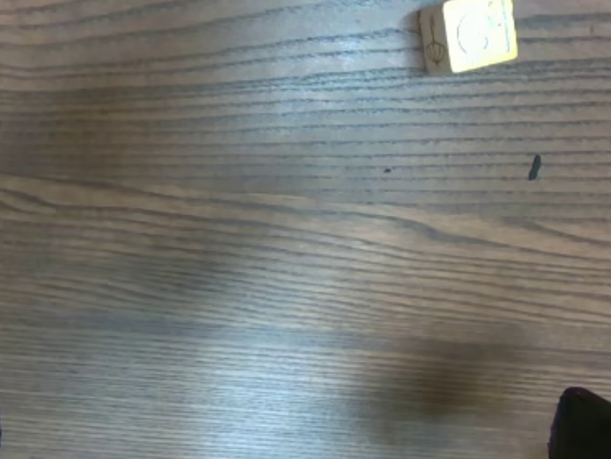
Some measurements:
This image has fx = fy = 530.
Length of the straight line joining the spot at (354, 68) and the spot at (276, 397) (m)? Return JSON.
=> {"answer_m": 0.183}
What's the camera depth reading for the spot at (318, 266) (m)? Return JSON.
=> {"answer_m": 0.284}
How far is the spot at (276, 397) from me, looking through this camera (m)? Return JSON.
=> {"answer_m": 0.302}
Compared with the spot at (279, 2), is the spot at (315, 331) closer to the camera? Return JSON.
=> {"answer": false}
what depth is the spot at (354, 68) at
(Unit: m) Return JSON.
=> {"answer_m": 0.258}
